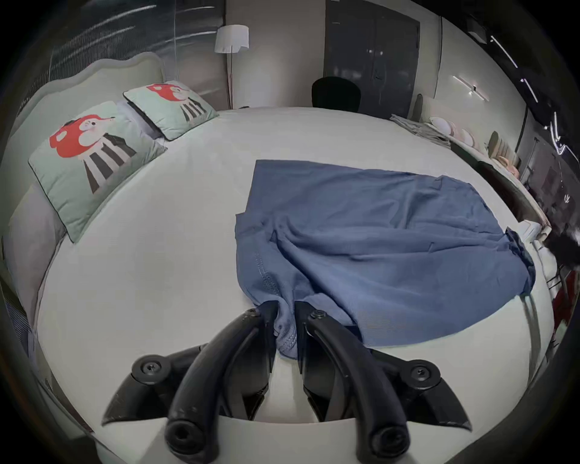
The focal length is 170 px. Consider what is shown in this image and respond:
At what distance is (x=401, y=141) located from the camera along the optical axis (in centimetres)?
52.7

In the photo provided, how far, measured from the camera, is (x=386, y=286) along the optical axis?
0.150m

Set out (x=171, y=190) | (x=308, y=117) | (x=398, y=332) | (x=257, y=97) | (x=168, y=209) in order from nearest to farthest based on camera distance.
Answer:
(x=398, y=332) → (x=168, y=209) → (x=171, y=190) → (x=308, y=117) → (x=257, y=97)

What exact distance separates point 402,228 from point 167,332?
0.295 m

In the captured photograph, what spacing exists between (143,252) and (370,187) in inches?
14.24

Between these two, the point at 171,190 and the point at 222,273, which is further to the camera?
the point at 171,190

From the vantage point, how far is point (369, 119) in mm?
775

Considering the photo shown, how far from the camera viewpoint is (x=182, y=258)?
176 mm

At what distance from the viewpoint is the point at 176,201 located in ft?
0.810

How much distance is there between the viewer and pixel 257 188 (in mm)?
261

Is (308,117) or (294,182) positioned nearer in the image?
(294,182)

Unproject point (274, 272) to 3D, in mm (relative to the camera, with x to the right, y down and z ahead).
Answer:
(-15, 38, 155)

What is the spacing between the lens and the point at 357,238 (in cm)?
18.3

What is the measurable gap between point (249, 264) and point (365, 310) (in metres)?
0.119

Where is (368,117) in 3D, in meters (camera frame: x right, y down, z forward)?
(0.474, -0.689, 0.821)

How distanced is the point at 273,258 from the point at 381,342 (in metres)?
0.133

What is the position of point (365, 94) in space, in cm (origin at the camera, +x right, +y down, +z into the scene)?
(108.7, -200.2, 182.4)

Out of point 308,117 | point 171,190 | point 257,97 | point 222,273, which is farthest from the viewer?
point 257,97

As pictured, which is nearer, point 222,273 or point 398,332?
point 398,332

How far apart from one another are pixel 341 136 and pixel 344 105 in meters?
1.267

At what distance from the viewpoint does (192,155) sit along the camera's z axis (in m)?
0.377

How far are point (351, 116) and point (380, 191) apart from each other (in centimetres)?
80.5

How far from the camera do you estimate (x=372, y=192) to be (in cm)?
25.4
